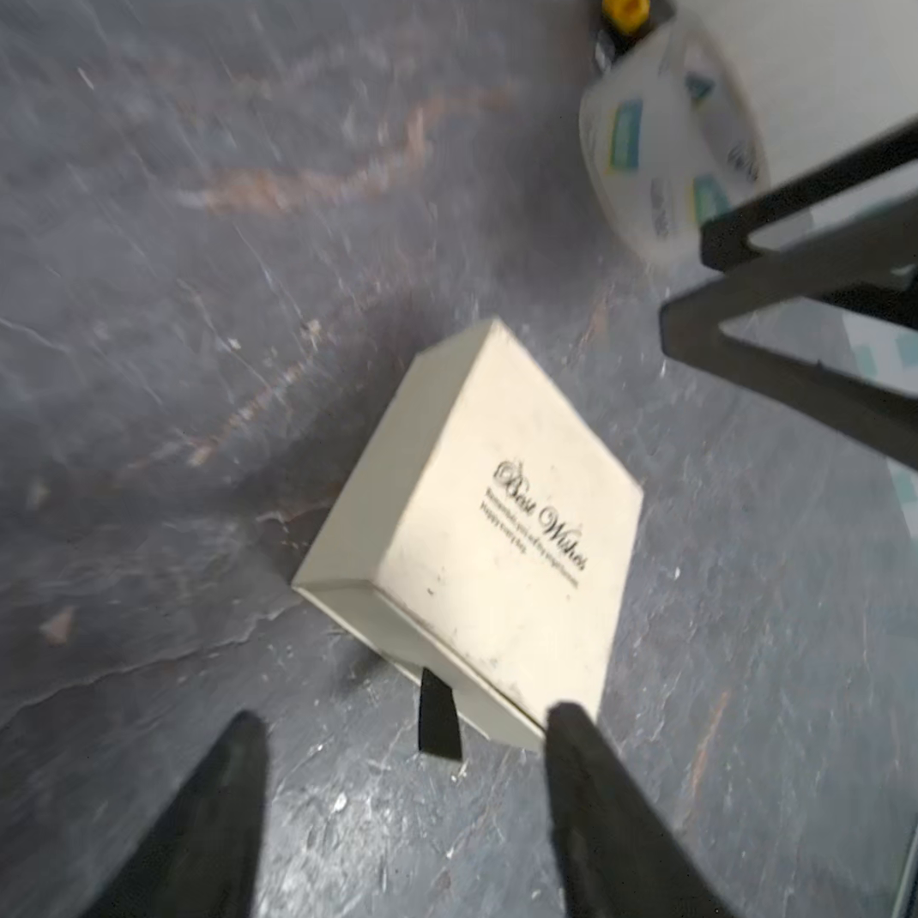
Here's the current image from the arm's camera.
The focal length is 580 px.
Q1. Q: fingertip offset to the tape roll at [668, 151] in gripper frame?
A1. It's 0.123 metres right, 0.072 metres up and 0.228 metres forward.

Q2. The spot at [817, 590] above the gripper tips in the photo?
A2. Yes.

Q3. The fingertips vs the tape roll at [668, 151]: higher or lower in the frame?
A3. In the frame, the fingertips appear lower than the tape roll at [668, 151].

